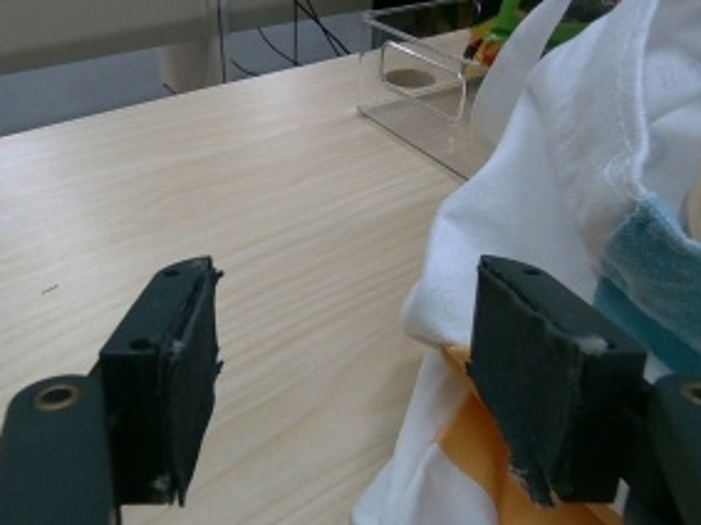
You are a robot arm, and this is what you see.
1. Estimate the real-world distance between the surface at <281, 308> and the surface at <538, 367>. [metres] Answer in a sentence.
The real-world distance between the surface at <281, 308> and the surface at <538, 367> is approximately 0.197 m.
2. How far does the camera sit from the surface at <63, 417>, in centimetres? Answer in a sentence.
Seen from the camera, the surface at <63, 417> lies at a depth of 6.1 cm.
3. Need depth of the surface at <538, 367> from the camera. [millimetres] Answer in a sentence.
Seen from the camera, the surface at <538, 367> lies at a depth of 82 mm.
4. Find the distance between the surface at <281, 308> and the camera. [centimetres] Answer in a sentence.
The estimated depth of the surface at <281, 308> from the camera is 26.8 cm.
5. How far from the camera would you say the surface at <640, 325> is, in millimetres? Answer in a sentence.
The z-distance from the camera to the surface at <640, 325> is 118 mm.
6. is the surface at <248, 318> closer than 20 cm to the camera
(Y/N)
N
